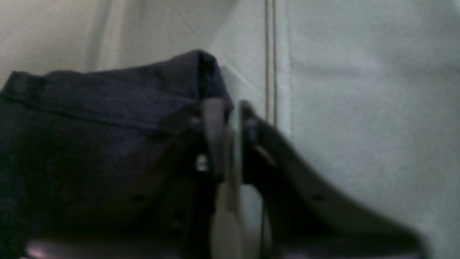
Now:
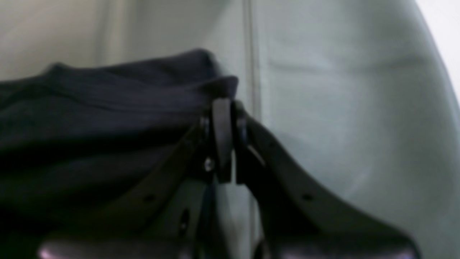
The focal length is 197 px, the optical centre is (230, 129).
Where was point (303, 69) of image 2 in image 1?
[335, 71]
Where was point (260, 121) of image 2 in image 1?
hidden
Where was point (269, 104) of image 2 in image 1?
[290, 117]
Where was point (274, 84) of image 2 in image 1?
[296, 91]
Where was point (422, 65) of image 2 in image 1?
out of view
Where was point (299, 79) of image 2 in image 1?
[330, 85]
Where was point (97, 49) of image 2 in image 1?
[95, 55]
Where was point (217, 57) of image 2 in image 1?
[227, 59]
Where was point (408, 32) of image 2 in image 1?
out of view
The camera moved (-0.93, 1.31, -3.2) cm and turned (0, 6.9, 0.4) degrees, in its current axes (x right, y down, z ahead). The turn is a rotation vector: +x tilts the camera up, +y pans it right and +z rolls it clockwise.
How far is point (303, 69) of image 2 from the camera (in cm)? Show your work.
Match in image 1: (335, 71)
Lens distortion: small
With the camera's turn undone = (335, 71) rotated by (0, -6.9, -0.4) degrees = (306, 73)
Disparity in y = 73 - 69 = 4 px, too small to triangulate
Estimated depth ≈ 17.6 cm
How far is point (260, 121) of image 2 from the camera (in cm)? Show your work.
Match in image 1: hidden, so can't triangulate
Estimated depth ≈ 16.2 cm
